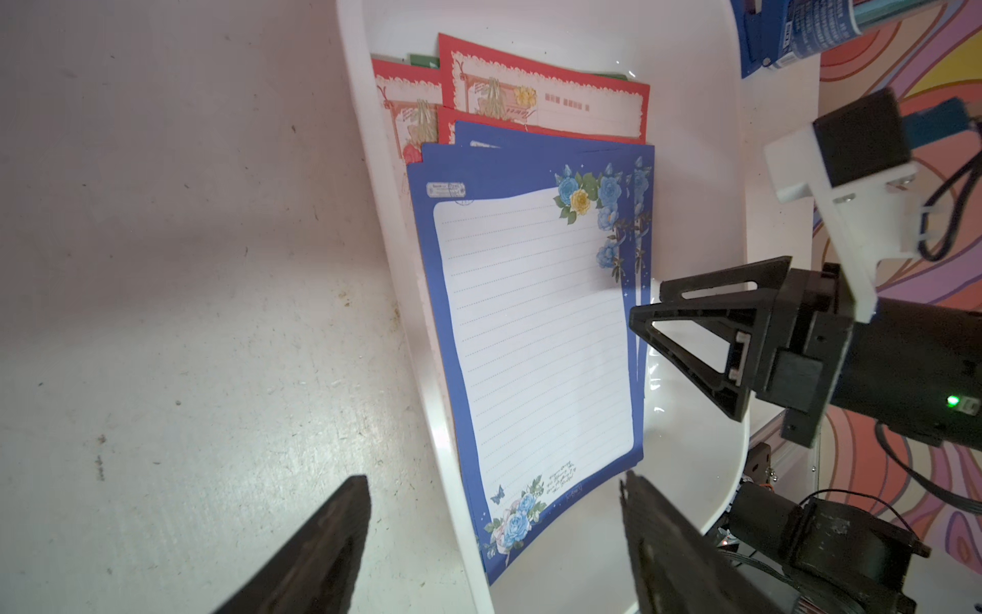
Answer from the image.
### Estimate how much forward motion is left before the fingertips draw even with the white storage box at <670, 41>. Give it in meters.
0.224 m

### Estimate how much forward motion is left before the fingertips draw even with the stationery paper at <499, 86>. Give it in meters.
0.180 m

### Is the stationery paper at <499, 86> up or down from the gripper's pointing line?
up

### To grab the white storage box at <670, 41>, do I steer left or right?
right

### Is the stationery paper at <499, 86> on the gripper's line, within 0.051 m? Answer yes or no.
no

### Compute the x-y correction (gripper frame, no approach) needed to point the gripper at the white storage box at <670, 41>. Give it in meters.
0.122 m right, then 0.131 m up

